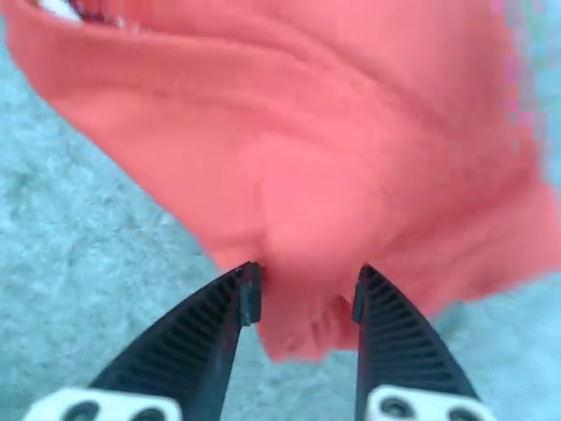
Input: How far from the camera would you say the point at (262, 336) is?
A: 12.3 inches
B: 3.3 inches
C: 6.3 inches
Output: C
Input: Estimate the real-world distance between the point at (262, 336) and the point at (124, 400).
A: 3.7 inches
B: 2.6 inches
C: 1.8 inches
Output: A
Input: the point at (244, 386) vs the point at (68, 299), which is further away
A: the point at (244, 386)
B: the point at (68, 299)
Output: A
Input: The point at (266, 165) — depth?
A: 5.5 inches
B: 2.7 inches
C: 1.3 inches
D: 0.6 inches
Output: A
Input: Check which of the point at (124, 400) and the point at (352, 371) is farther from the camera.
A: the point at (124, 400)
B: the point at (352, 371)
Output: B
